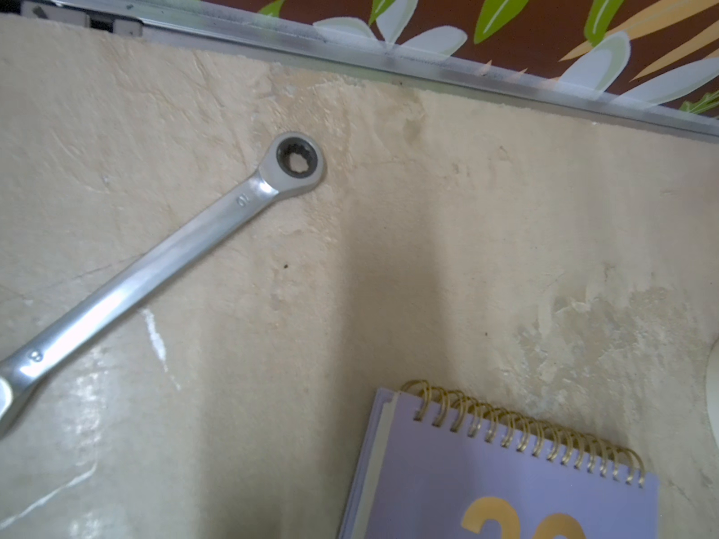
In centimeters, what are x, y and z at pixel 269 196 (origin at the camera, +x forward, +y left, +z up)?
(10.4, 3.1, 2.4)

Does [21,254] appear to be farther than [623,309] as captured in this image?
No

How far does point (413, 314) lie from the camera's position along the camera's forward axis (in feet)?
0.400

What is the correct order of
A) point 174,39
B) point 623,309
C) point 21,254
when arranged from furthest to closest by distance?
point 623,309, point 174,39, point 21,254

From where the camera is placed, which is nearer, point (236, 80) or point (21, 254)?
point (21, 254)

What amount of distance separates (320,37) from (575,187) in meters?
0.155

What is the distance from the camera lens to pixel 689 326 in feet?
0.610

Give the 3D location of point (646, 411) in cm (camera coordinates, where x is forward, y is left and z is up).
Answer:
(16.2, -15.3, -7.1)

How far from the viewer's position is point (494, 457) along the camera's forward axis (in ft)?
0.374

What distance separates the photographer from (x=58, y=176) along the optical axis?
89mm

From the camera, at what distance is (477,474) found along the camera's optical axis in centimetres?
11.1

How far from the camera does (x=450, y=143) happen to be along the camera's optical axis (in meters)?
0.144

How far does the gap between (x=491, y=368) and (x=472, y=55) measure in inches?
6.48

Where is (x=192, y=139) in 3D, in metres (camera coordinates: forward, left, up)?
(0.104, 0.058, 0.042)

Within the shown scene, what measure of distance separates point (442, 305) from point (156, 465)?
0.109 meters

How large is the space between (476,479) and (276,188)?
0.397ft

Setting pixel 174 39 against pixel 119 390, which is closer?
pixel 119 390

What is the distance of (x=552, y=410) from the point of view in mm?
140

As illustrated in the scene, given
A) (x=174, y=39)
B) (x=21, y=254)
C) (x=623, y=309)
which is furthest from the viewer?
(x=623, y=309)

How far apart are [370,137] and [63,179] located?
0.105m

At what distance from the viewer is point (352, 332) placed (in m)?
0.112

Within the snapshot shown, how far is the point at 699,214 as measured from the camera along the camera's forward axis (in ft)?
0.686

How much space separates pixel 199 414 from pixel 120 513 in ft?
0.096
